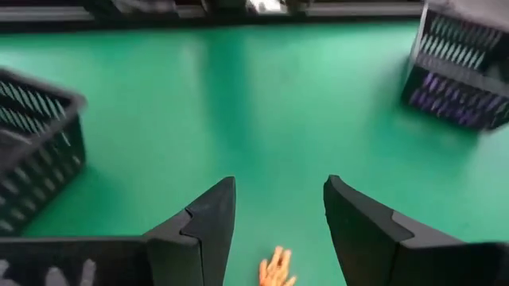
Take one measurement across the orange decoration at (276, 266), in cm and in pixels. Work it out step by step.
Actual span: about 1.8 cm
Endpoints: (259, 266), (289, 266)
Span in the image = 289 - 259 = 30 px
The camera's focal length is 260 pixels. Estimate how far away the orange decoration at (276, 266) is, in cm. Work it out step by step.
Depth = focal length * actual span / span in the image = 260 * 1.8 / 30 = 15.6 cm
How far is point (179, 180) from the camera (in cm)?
18.3
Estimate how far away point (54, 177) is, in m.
0.154
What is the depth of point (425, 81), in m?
0.239
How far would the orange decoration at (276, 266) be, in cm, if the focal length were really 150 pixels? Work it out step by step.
Depth = focal length * actual span / span in the image = 150 * 1.8 / 30 = 9.0 cm
